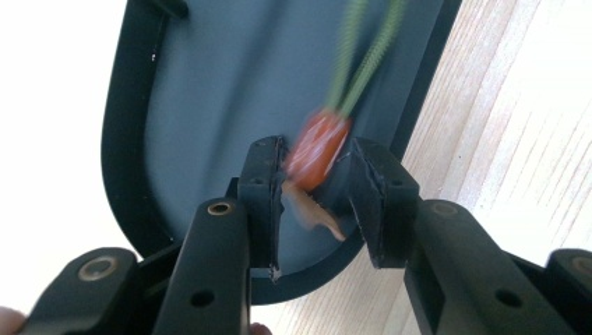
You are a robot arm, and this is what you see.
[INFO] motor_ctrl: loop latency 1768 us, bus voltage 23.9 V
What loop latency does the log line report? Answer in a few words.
1768 us
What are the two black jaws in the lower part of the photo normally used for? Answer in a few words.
Gripping and holding objects
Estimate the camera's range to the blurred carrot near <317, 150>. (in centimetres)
It's roughly 16.2 centimeters from the lens.
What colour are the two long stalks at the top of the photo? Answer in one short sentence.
The stalks are green.
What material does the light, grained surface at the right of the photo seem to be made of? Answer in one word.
Wood
